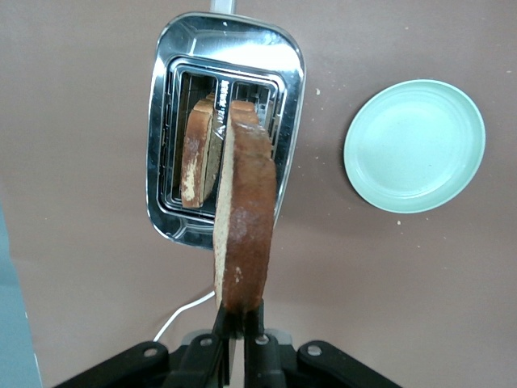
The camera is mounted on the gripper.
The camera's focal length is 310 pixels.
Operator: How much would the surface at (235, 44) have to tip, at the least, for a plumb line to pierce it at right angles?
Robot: About 1 degree
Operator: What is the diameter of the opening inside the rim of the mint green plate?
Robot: About 19 cm
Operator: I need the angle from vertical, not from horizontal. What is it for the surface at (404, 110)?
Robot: About 87 degrees
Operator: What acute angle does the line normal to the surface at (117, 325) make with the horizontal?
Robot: About 90 degrees
